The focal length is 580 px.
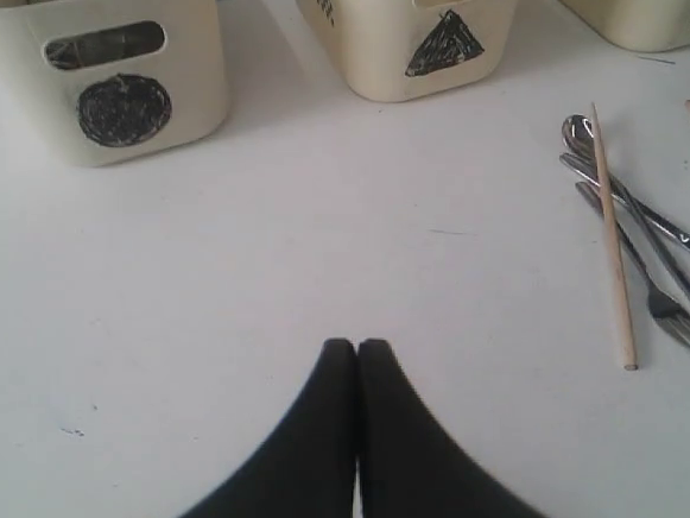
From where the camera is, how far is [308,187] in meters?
0.46

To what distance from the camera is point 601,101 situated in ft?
1.71

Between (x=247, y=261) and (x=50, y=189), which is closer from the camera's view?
(x=247, y=261)

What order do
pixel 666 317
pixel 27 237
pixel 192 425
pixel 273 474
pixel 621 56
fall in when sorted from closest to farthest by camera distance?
pixel 273 474, pixel 192 425, pixel 666 317, pixel 27 237, pixel 621 56

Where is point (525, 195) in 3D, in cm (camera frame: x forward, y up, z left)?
(44.9, 4.9, -13.9)

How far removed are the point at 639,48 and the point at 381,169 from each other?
29.9 cm

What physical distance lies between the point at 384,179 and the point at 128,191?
20.0cm

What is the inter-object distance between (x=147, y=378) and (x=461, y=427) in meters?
0.19

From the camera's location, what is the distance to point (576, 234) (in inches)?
16.69

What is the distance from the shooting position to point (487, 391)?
34.8 centimetres

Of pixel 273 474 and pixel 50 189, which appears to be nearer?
pixel 273 474

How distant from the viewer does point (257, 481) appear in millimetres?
71

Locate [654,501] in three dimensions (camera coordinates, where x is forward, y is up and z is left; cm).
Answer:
(30.8, -12.4, -15.9)

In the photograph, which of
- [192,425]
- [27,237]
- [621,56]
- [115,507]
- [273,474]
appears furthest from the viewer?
[621,56]

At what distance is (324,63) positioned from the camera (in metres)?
0.56

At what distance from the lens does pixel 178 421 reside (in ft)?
1.12

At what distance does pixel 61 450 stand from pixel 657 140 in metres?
0.49

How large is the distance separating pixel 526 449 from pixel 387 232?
173 mm

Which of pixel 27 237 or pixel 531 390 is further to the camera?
pixel 27 237

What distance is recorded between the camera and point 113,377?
0.36 m

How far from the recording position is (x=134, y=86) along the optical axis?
419 millimetres

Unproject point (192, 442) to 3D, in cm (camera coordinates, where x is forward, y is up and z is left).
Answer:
(33.2, -10.1, 8.4)

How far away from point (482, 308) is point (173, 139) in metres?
0.28
